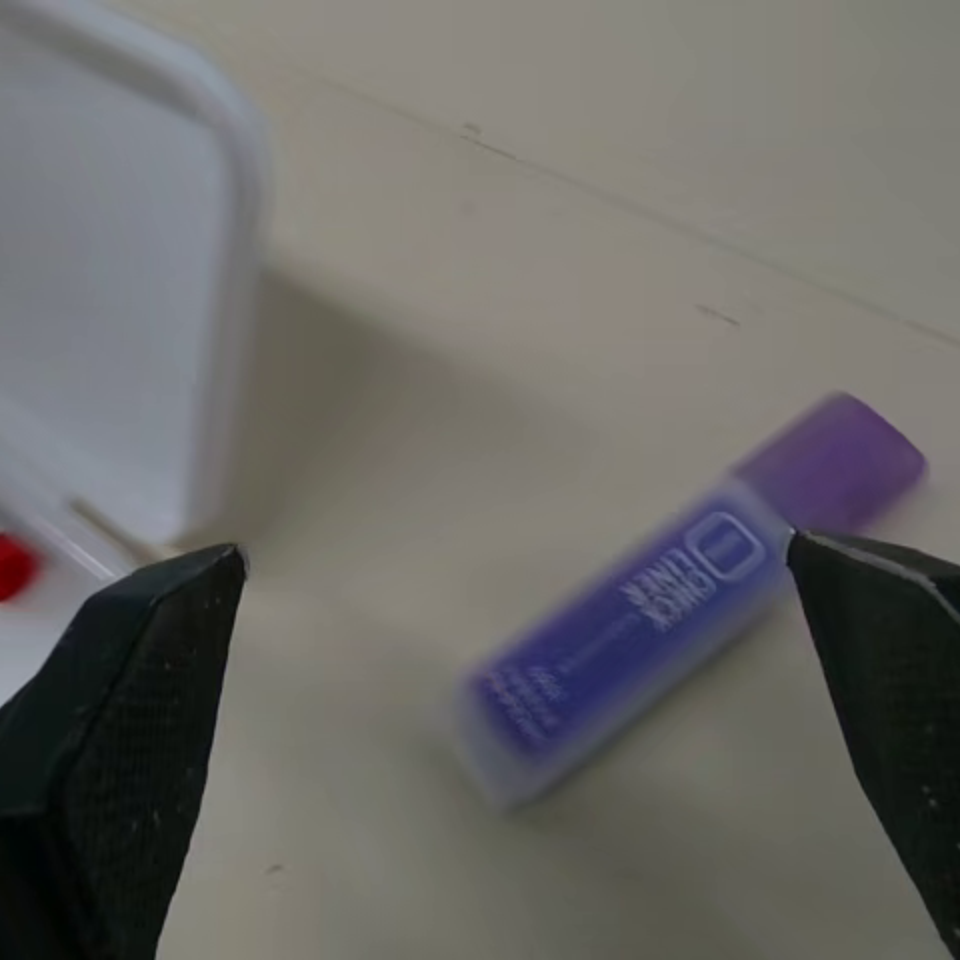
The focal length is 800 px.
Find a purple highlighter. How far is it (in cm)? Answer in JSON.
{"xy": [677, 603], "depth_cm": 15.4}
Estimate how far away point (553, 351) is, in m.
0.199
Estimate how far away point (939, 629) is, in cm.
7.2
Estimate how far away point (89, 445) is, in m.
0.186
